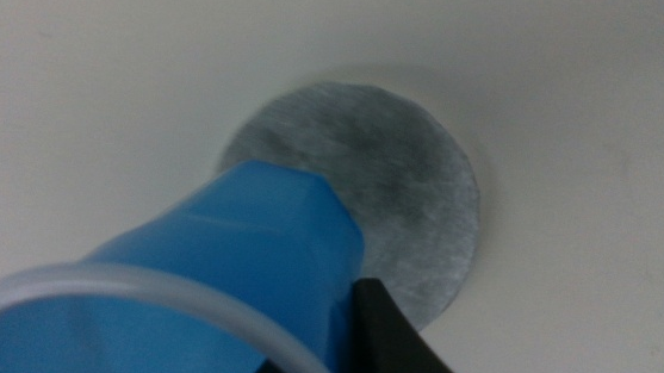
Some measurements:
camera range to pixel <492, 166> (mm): 179
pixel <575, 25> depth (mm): 175
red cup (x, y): no red cup in view
